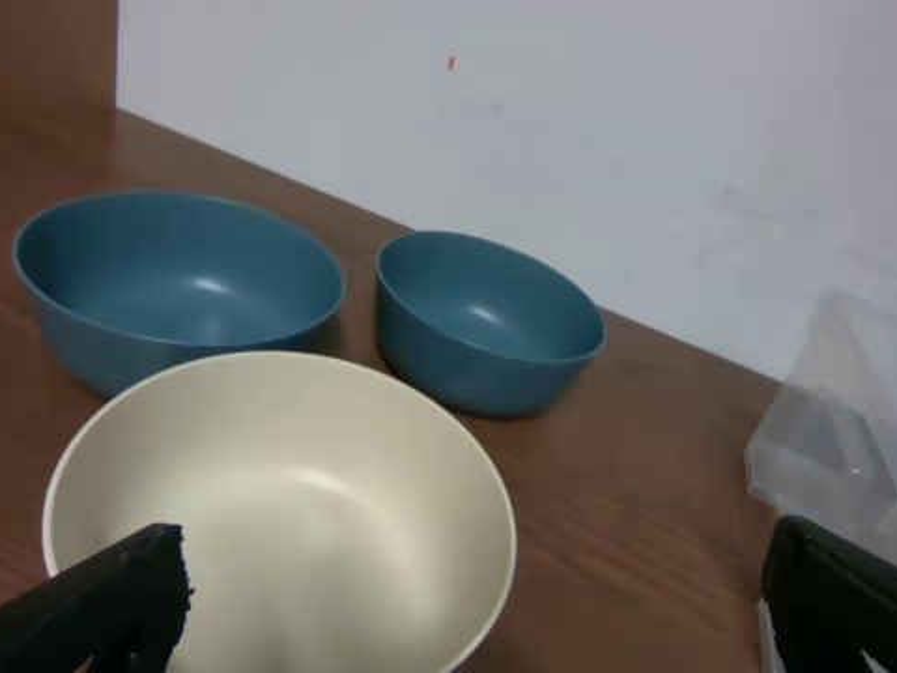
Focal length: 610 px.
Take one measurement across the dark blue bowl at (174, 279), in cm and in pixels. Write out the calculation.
Physical size ≈ 16.0 cm
Edges: (35, 311), (318, 243)
Size in pixels = √((318 − 35)² + (311 − 243)²) = 291 px
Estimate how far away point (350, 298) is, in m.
0.481
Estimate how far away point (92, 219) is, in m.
0.358
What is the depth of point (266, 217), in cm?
40.0
